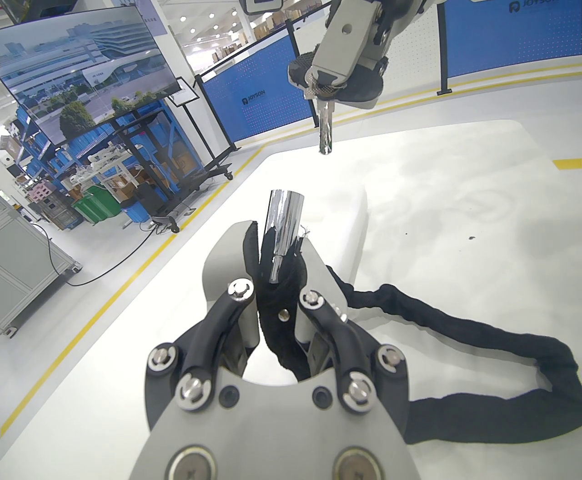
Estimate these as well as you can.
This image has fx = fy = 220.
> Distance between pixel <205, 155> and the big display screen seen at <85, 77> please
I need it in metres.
Around 1.788 m.
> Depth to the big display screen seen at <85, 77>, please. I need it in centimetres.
Maybe 161.4 cm.
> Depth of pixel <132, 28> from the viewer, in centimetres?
It's roughly 186.6 cm from the lens.
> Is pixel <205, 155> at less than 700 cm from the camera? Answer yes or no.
Yes.
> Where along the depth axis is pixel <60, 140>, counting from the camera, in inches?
Roughly 60.3 in.
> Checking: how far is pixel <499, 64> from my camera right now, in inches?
About 72.9 in.
